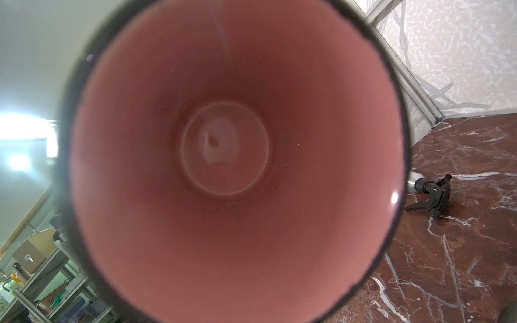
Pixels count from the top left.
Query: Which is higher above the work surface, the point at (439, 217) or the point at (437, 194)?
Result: point at (437, 194)
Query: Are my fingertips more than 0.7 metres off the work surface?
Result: No.
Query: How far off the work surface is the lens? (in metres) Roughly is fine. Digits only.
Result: 0.36
